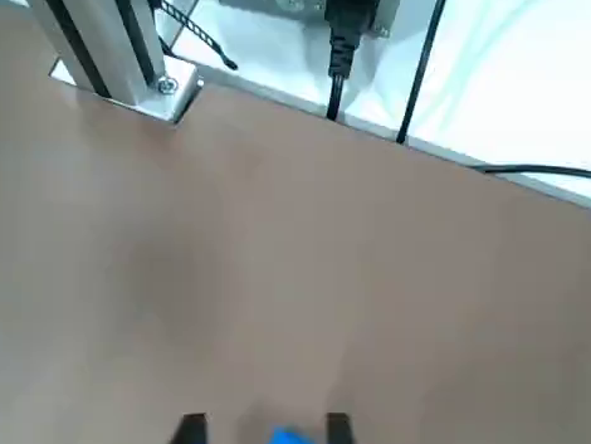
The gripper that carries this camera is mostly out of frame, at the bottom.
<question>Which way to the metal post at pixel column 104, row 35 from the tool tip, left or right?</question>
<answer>Left</answer>
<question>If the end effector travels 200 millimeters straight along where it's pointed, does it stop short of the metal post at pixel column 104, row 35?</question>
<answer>No</answer>
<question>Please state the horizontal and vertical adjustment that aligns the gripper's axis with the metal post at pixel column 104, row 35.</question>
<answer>79 millimeters to the left and 150 millimeters up</answer>
